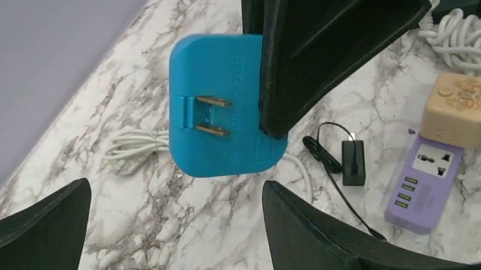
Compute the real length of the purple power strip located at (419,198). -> 107 mm, roughly.
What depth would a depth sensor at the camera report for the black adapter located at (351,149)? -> Estimated at 438 mm.
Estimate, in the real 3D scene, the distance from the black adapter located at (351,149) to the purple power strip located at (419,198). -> It's about 90 mm.
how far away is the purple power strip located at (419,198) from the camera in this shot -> 392 mm, roughly.
